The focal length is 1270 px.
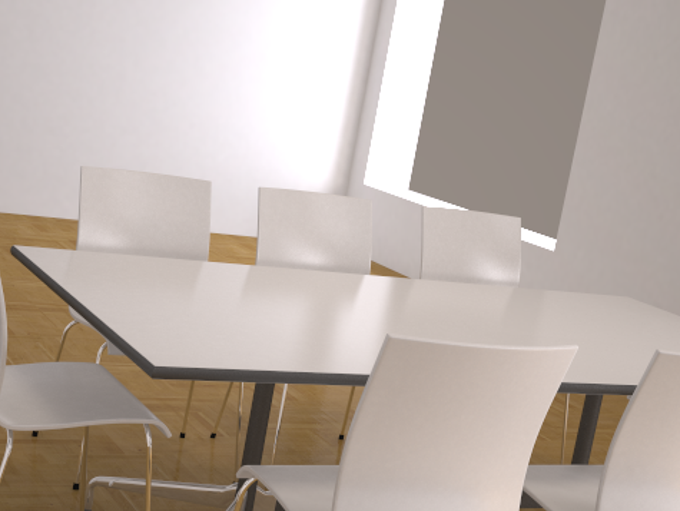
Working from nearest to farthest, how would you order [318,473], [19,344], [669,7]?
[318,473] → [19,344] → [669,7]

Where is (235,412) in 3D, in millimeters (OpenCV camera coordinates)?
(-409, 616, 4968)

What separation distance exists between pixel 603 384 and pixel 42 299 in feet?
12.0

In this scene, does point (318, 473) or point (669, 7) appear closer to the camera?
point (318, 473)

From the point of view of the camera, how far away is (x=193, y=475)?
13.7ft

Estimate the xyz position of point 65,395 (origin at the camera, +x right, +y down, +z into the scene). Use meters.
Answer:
(-0.69, 0.35, 3.19)

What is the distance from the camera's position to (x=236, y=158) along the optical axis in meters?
9.29

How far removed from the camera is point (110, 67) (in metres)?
8.68

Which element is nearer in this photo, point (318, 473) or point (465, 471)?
point (465, 471)

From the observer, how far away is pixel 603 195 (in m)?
7.26

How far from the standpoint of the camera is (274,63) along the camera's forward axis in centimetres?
926

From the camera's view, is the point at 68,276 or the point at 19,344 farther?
the point at 19,344

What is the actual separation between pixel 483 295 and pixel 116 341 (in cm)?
176

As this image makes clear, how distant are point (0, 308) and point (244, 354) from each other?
561 mm

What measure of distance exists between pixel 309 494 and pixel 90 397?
69 cm

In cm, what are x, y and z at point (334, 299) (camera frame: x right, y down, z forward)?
(-2, 13, 378)

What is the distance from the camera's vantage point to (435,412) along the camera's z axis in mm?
2573

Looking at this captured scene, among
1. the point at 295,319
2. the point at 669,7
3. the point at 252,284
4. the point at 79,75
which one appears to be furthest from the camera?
the point at 79,75

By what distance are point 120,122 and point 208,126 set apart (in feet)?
2.17

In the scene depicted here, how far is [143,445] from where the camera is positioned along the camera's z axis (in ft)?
14.4

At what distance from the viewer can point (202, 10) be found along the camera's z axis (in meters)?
8.90

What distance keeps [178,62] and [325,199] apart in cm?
450

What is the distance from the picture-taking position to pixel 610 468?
2916 mm
